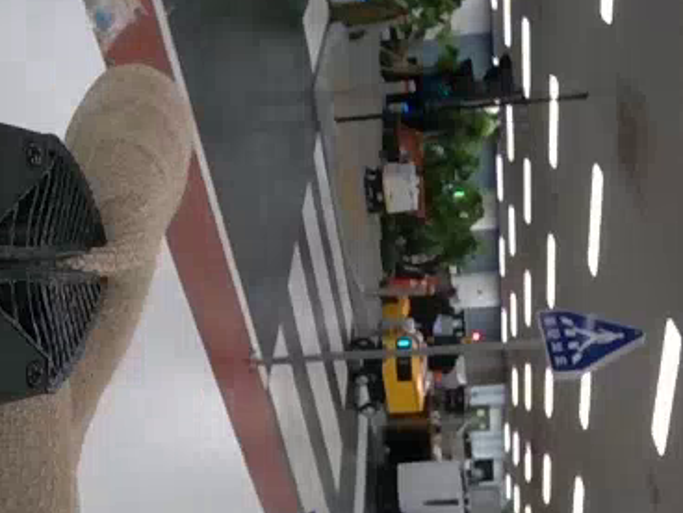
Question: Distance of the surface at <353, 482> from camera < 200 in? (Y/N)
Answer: N

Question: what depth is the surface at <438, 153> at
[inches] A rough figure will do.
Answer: 471 in

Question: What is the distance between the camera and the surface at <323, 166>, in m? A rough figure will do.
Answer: 7.13 m

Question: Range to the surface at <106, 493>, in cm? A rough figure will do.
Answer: 52 cm

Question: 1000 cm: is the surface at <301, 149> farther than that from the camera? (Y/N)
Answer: N

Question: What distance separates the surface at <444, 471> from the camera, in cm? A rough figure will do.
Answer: 882 cm

